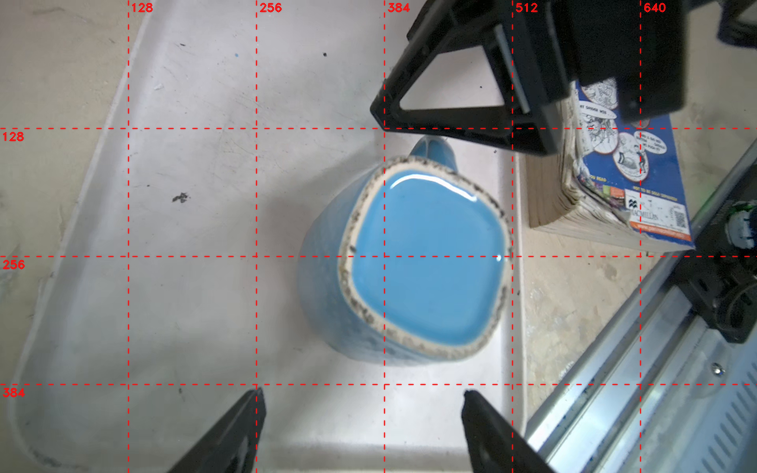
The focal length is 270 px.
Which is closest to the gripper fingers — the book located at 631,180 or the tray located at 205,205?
When the book located at 631,180 and the tray located at 205,205 are compared by distance to the fingertips, the closer is the tray.
